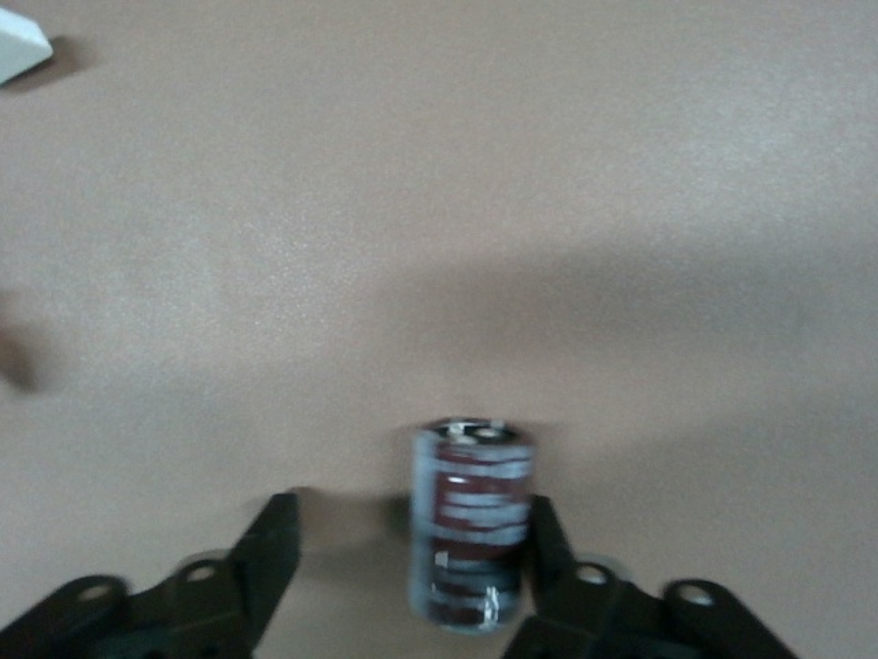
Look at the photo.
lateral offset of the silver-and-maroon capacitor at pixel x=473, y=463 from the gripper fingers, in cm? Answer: Right 1.7 cm
